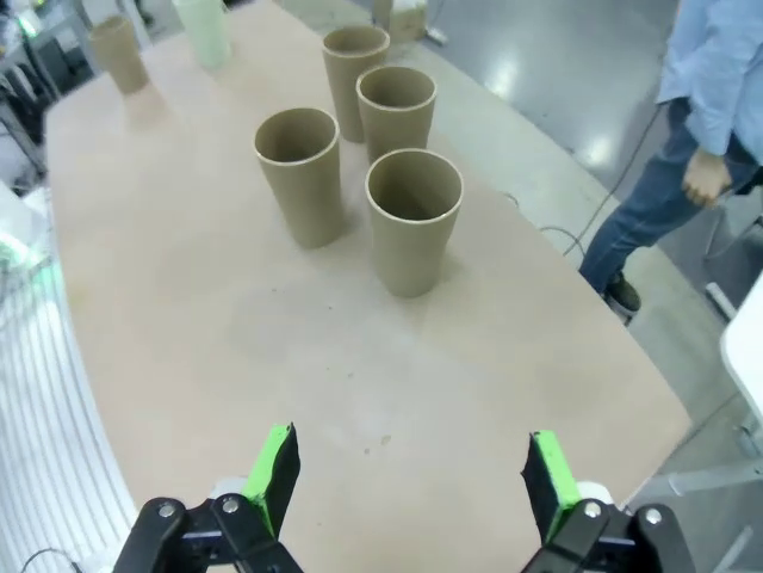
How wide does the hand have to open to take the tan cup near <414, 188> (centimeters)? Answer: Around 7.3 cm.
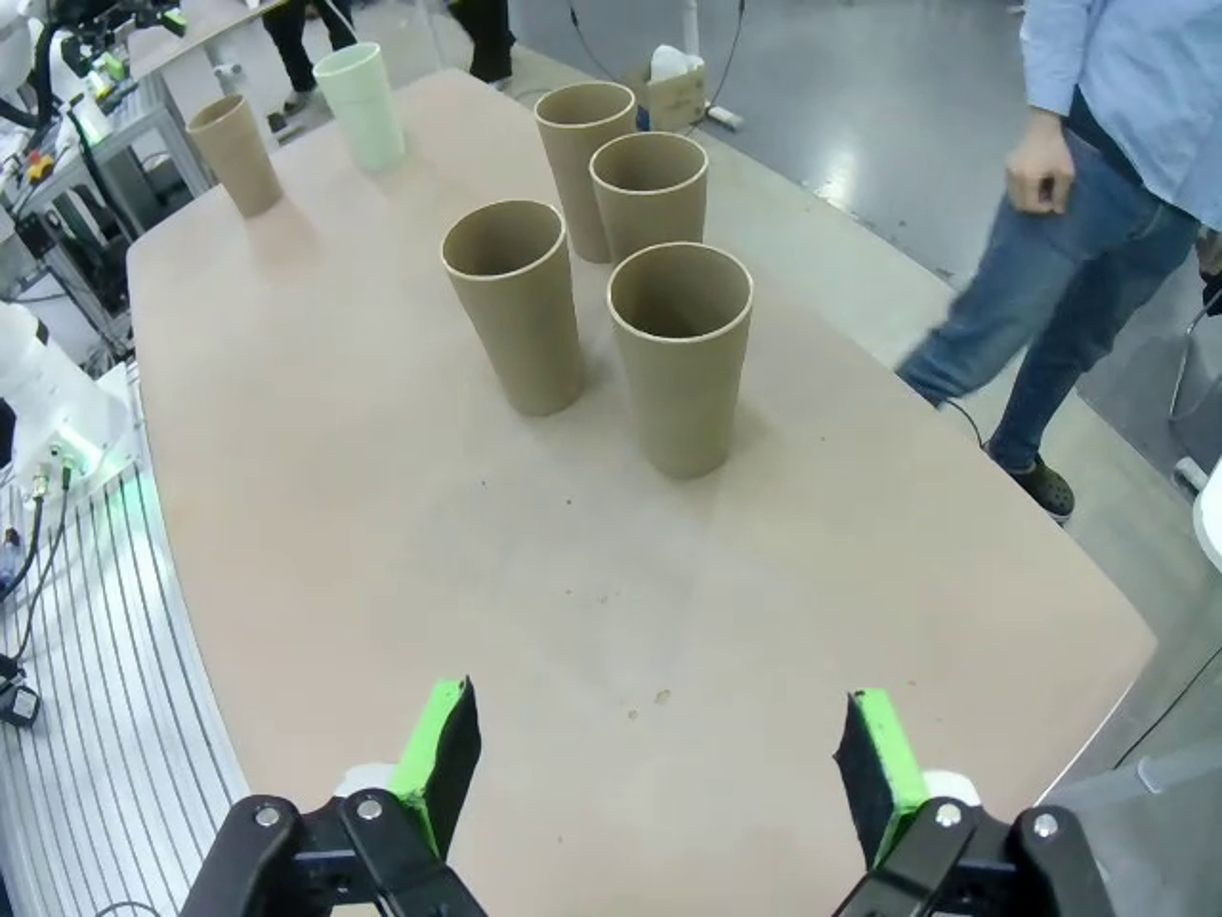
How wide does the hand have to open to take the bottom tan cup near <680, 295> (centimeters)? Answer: Around 7.3 cm.
